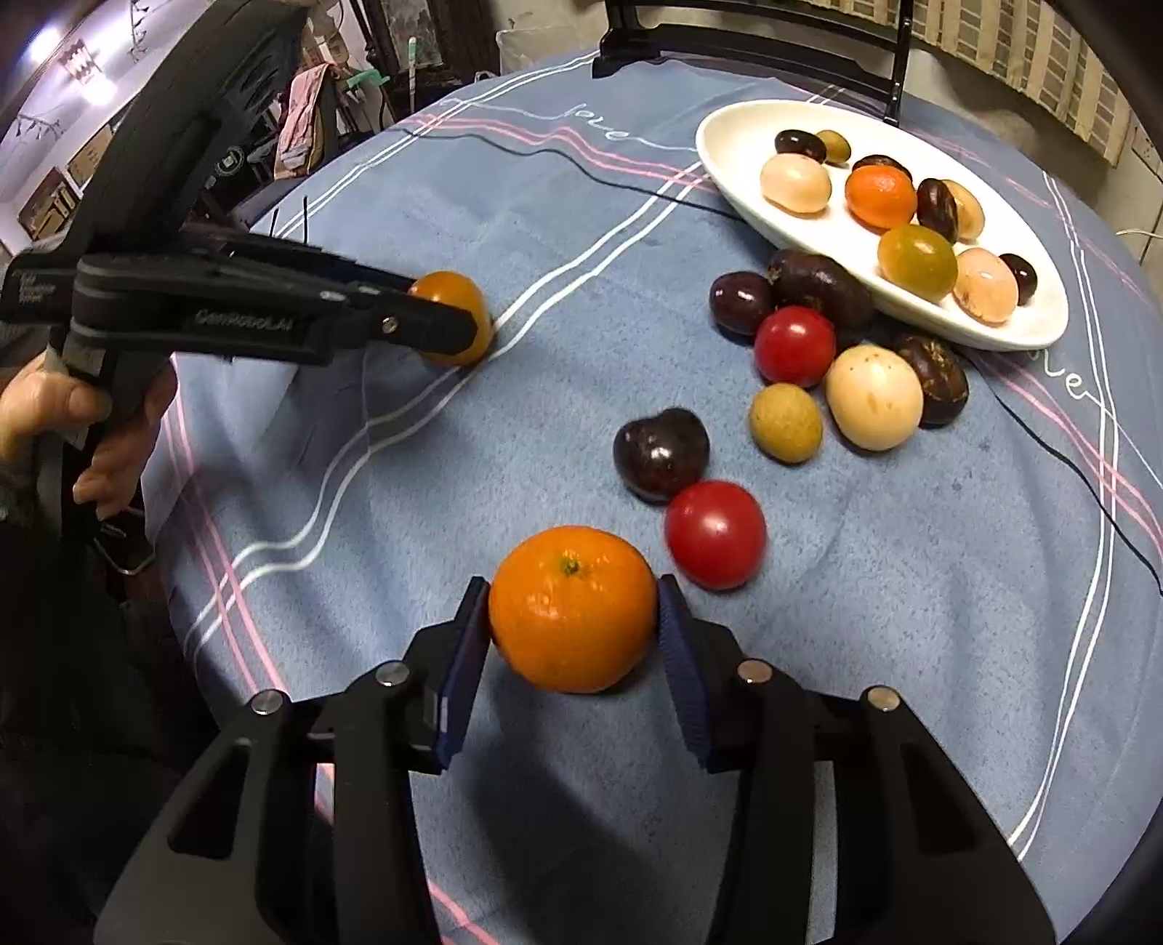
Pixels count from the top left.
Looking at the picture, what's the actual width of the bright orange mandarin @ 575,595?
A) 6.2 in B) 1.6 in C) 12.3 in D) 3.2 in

B

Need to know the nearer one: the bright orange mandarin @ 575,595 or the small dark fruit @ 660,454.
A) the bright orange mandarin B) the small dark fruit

A

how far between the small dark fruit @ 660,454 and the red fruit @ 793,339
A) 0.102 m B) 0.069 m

B

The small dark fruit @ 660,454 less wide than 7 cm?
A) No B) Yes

B

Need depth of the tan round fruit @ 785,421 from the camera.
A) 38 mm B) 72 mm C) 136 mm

C

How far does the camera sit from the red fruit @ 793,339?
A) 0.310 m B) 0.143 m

B

